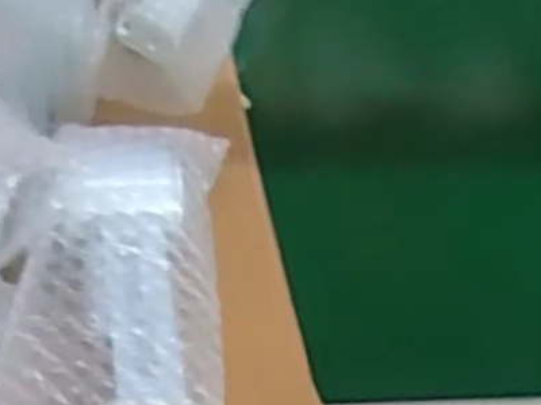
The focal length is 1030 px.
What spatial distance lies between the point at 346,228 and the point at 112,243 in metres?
1.060

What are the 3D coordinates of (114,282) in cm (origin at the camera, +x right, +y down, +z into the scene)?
(-6.5, 3.3, 42.0)

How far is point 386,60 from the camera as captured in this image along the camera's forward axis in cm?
136.8

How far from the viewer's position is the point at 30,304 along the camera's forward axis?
0.396m

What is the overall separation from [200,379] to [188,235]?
2.90 inches

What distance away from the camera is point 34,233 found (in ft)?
1.395

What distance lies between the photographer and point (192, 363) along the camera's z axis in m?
0.416

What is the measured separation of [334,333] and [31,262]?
110.3cm

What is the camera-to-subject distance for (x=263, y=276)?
0.517 meters

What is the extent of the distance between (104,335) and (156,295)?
0.036 meters

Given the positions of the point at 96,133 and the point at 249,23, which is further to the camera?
the point at 249,23

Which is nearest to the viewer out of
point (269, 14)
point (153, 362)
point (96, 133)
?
point (153, 362)

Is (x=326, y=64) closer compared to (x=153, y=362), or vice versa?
(x=153, y=362)

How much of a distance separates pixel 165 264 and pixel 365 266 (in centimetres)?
104.8

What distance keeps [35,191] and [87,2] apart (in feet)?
0.566

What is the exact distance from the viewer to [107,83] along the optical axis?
0.606 m

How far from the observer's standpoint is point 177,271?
0.442 meters

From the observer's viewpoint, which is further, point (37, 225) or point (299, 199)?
point (299, 199)

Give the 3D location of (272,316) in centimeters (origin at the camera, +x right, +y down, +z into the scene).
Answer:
(0.1, 5.5, 49.9)

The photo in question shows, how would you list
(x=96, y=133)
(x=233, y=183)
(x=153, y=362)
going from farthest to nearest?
(x=233, y=183) > (x=96, y=133) > (x=153, y=362)

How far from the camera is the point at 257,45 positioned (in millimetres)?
1419

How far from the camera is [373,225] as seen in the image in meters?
1.461

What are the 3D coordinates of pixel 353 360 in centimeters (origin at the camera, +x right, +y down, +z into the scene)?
(11.8, 22.6, 147.7)
